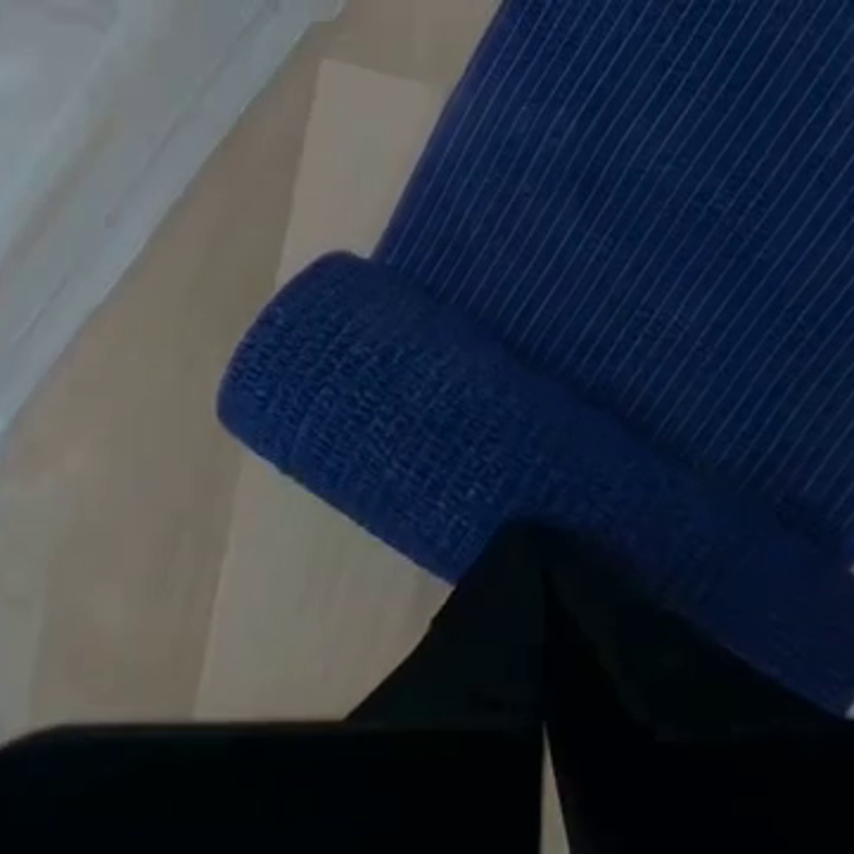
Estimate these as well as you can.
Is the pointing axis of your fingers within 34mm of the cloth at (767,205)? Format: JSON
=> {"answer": false}
